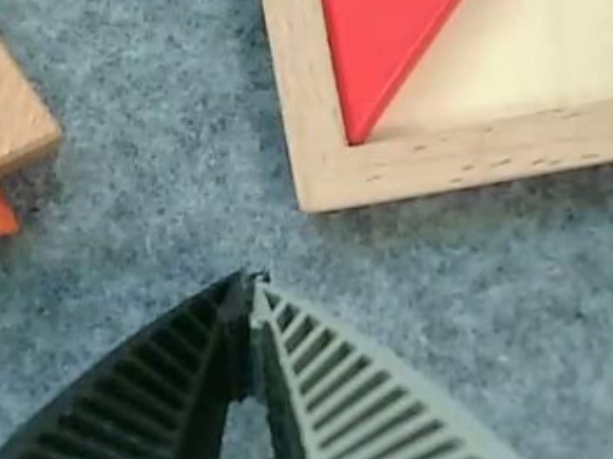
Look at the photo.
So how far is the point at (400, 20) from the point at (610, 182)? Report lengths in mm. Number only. 43
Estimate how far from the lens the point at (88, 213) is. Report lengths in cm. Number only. 13.9
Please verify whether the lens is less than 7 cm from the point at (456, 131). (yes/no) No
